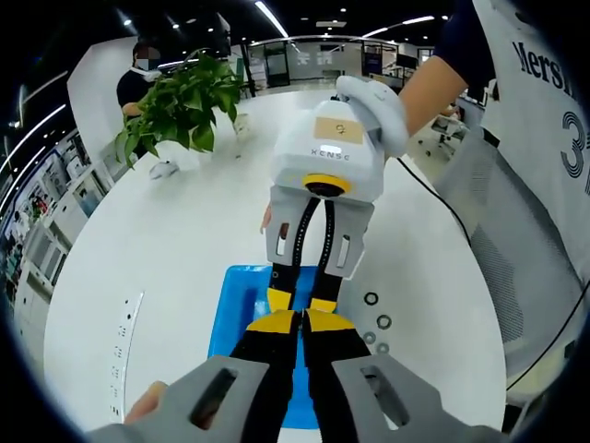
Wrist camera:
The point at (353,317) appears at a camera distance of 20.5 cm.
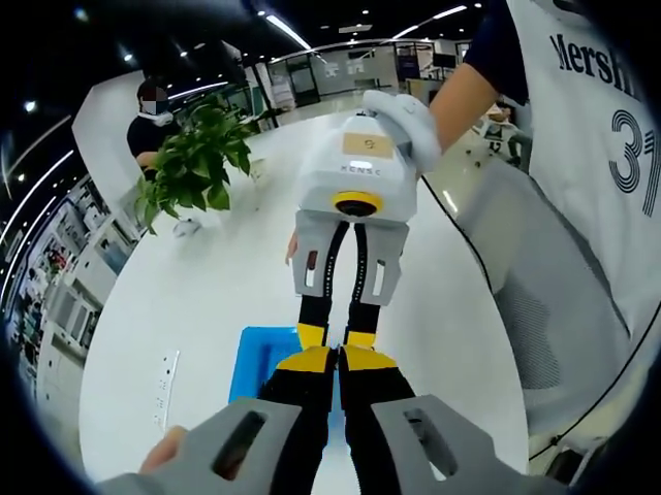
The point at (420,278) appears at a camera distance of 33.3 cm.
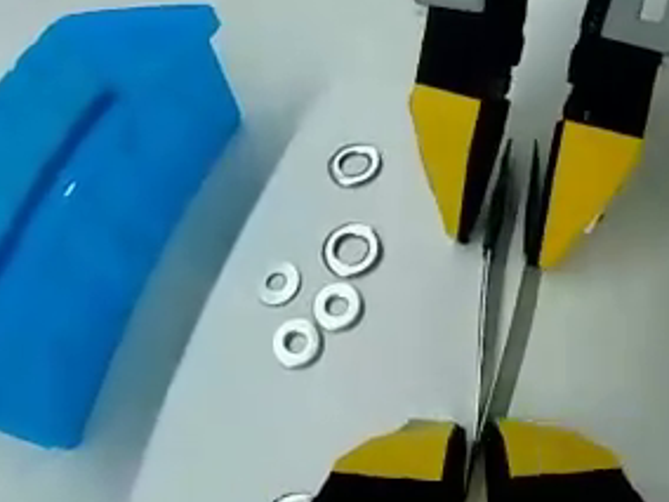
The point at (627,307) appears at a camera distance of 12.5 cm.
